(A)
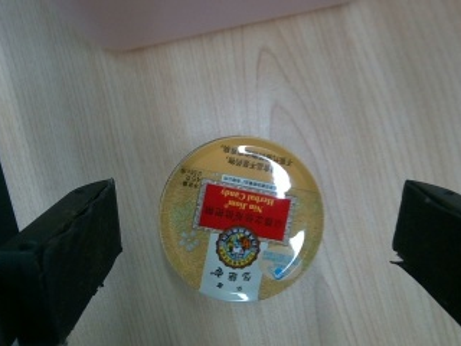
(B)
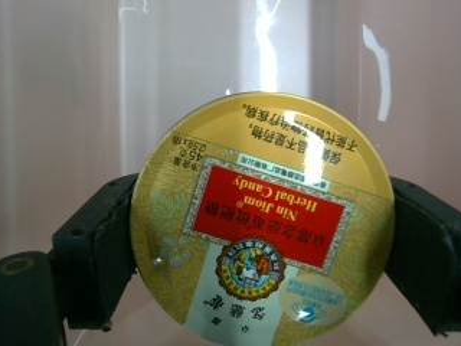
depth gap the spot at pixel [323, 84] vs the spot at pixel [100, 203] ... 5.3 inches
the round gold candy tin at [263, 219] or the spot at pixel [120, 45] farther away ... The spot at pixel [120, 45]
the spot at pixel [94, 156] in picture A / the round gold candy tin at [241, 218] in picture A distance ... 3.0 inches
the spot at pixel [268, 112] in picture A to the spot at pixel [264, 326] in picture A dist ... 4.2 inches
